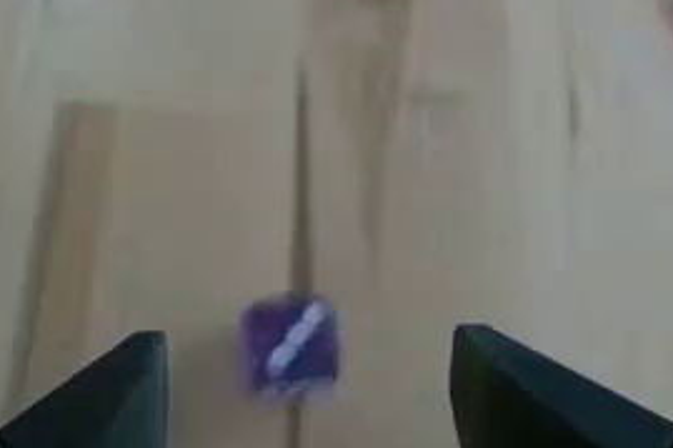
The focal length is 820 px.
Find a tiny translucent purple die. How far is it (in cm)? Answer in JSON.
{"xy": [288, 324], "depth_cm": 12.5}
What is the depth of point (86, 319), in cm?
13.1
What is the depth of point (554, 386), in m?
0.085
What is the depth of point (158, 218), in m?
0.139
